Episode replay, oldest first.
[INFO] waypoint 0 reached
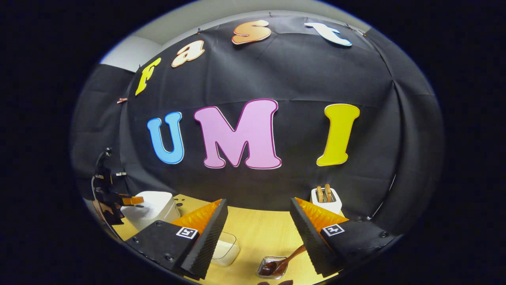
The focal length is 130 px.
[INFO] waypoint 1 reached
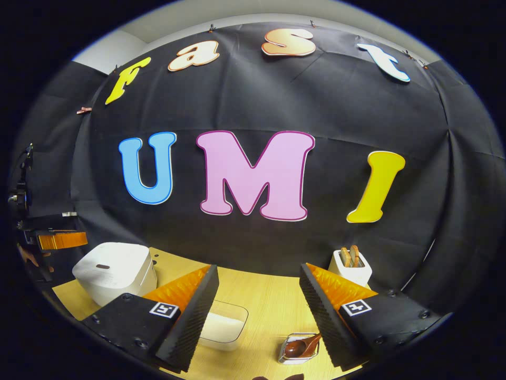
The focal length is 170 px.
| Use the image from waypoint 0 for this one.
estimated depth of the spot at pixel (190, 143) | 556 mm |
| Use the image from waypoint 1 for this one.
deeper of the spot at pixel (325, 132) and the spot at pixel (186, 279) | The spot at pixel (325, 132) |
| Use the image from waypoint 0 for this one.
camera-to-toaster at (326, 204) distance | 399 mm |
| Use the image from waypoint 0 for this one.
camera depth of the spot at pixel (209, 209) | 115 mm |
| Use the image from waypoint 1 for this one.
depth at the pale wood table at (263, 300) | 482 mm |
